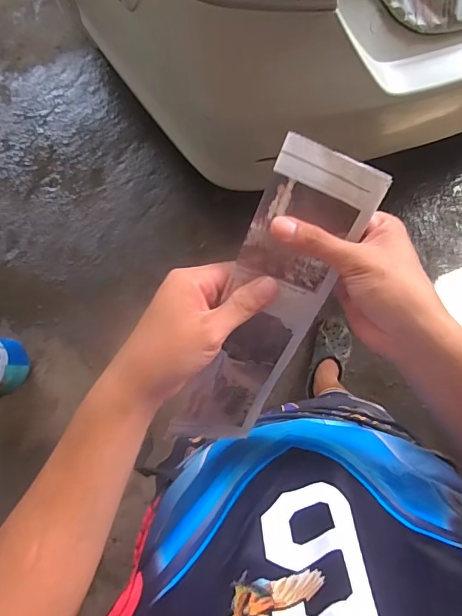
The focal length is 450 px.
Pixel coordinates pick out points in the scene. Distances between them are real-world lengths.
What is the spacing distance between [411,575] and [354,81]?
0.730 meters

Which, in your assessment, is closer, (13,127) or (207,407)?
(207,407)

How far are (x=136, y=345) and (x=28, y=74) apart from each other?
1490 mm

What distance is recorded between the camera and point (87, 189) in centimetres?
141.6

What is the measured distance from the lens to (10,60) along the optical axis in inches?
57.52

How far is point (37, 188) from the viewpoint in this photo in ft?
4.627

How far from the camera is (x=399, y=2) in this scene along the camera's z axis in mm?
695

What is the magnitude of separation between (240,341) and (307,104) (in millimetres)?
603

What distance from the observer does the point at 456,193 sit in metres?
1.384

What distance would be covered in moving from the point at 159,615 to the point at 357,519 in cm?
13.6

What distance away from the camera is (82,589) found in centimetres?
33.6

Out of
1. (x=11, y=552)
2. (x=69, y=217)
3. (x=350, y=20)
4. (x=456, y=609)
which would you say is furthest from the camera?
(x=69, y=217)

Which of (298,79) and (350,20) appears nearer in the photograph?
(350,20)

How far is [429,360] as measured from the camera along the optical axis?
297 mm

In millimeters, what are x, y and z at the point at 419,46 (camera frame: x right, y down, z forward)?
(339, -466, 763)

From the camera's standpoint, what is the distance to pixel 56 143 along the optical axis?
1.444 meters

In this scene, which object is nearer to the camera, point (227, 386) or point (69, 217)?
point (227, 386)

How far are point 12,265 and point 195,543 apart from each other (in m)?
1.246

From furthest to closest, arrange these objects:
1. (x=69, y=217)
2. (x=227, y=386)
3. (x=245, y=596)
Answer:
1. (x=69, y=217)
2. (x=227, y=386)
3. (x=245, y=596)

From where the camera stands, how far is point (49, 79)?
1.461 m

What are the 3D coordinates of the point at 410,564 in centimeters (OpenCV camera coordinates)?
(11.1, 15.6, 26.5)

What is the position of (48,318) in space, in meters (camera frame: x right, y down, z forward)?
(-0.524, 0.028, 1.362)

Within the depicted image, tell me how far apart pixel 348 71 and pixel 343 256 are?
0.573 meters
